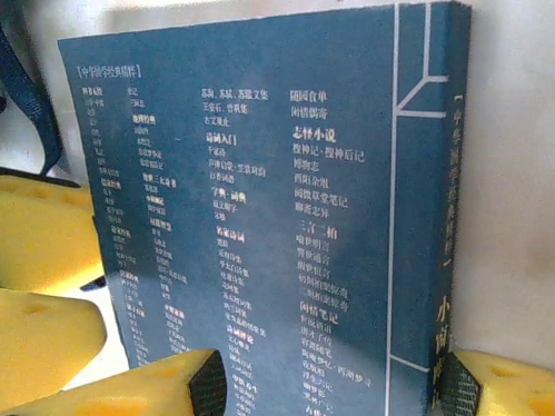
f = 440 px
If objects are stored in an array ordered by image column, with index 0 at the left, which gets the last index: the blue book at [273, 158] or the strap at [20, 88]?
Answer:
the blue book
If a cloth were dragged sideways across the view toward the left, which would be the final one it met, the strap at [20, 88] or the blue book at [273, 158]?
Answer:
the strap
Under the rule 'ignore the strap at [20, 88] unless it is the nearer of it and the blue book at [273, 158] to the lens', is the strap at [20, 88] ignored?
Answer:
yes
